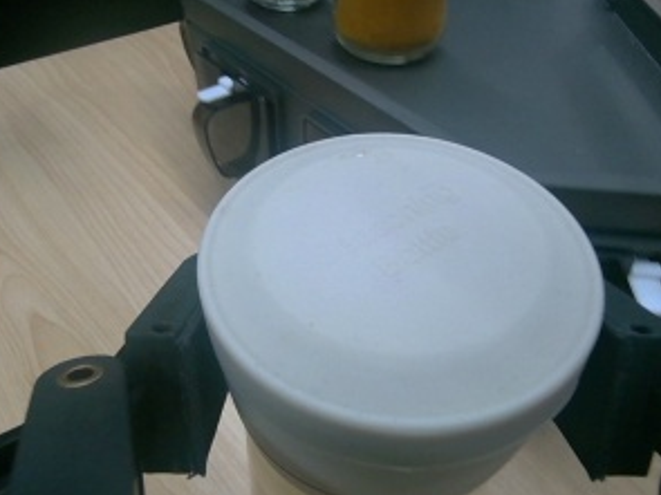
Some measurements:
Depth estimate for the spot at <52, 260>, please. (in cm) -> Roughly 38.8cm.
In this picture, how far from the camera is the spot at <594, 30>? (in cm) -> Roughly 36.4cm.
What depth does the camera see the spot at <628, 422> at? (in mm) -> Roughly 75mm.
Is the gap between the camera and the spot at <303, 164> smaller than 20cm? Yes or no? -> Yes.
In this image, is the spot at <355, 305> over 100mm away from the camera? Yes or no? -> No.
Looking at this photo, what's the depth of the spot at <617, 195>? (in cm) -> Roughly 21.0cm.
